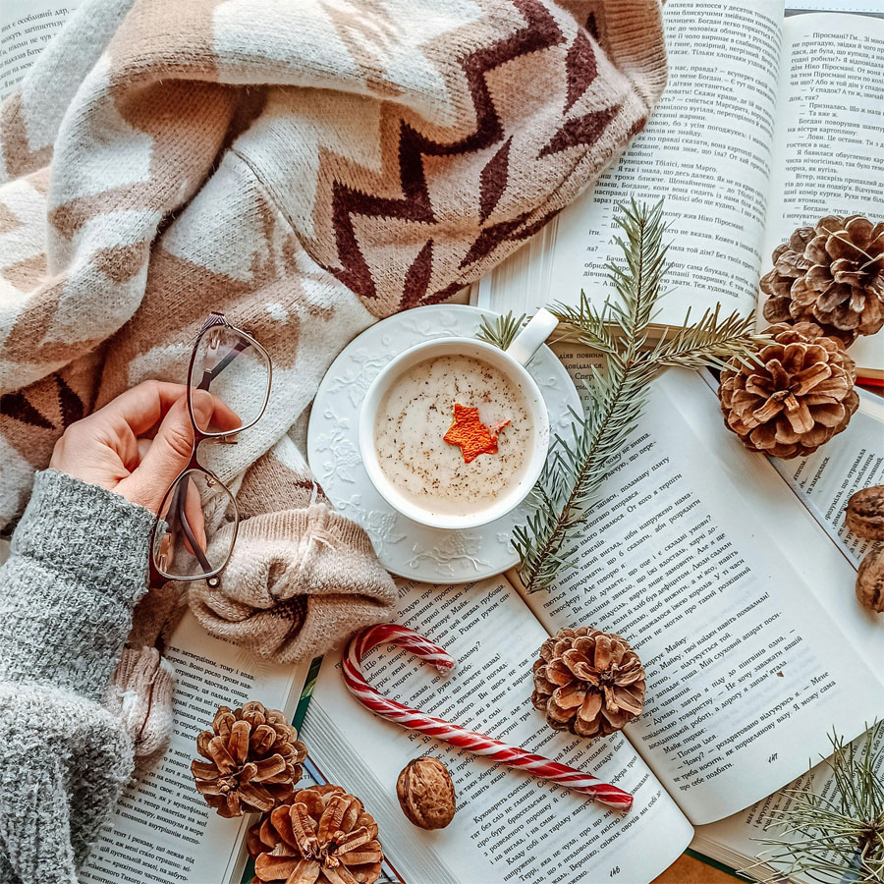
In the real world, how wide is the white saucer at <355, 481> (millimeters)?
Roughly 145 mm.
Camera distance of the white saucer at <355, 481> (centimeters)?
Roughly 65 cm.
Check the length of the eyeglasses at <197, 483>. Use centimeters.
Roughly 13 cm.
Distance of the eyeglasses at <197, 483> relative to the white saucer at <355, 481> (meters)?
Roughly 0.08 m.
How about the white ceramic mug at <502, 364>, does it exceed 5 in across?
No.
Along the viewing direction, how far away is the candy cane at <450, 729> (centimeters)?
Roughly 65 cm.
